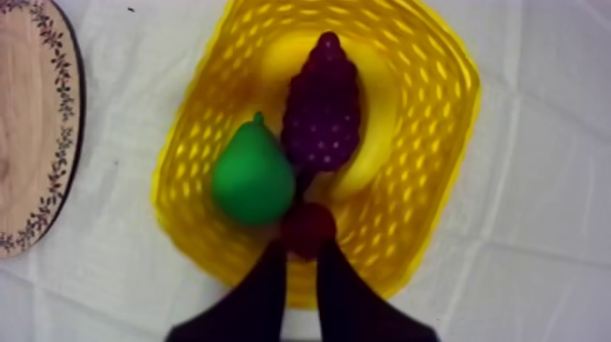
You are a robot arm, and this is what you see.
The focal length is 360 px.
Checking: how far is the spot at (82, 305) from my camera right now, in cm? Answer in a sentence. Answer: The spot at (82, 305) is at a depth of 28.3 cm.
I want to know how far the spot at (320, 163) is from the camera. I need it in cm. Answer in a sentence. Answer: The spot at (320, 163) is at a depth of 26.4 cm.
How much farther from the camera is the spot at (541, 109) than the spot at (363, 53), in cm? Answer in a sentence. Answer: The difference in camera distance, the spot at (541, 109) minus the spot at (363, 53), is 4.5 cm.
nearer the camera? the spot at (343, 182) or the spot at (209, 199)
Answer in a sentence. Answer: Between the spot at (343, 182) and the spot at (209, 199), the one that comes first in depth is the spot at (209, 199).
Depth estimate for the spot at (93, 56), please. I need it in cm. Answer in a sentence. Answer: The z-distance from the camera to the spot at (93, 56) is 27.2 cm.
